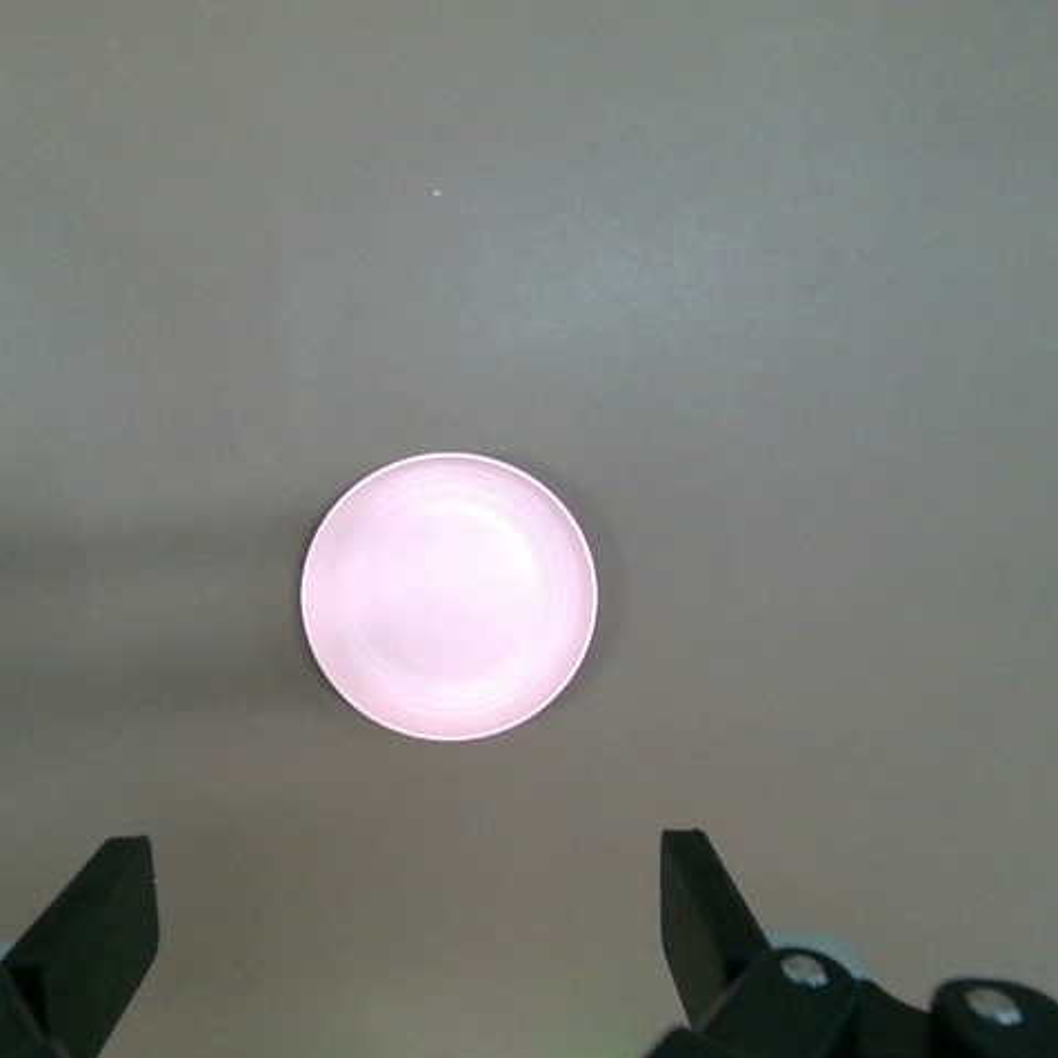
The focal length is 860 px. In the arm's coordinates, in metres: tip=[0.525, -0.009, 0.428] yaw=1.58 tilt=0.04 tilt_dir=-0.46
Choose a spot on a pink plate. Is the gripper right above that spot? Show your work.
Pink plate: at (447, 576)
Going straight down, the gripper lands at: (456, 528)
Error right in the picture ≈ -0.006 m
Error up in the picture ≈ -0.033 m
Picture right, in the arm's axes = (cos(yaw), sin(yaw)) = (cos(1.58), sin(1.58)) = (-0.009, 1.000)
Picture up, in the arm's axes = (-sin(yaw), cos(yaw)) = (-1.000, -0.009)
Move = error right · picture right + error up · picture up = -0.006 · (-0.009, 1.000) + (-0.033) · (-1.000, -0.009) = (0.033, -0.006) m
Target = tip + move = (0.525, -0.009) + (0.033, -0.006) = (0.558, -0.015) m
Length of the move = √(0.033² + (-0.006)²) = 0.034 m
Lined up (within 0.02 m)? 0.034 ≥ 0.02, so no
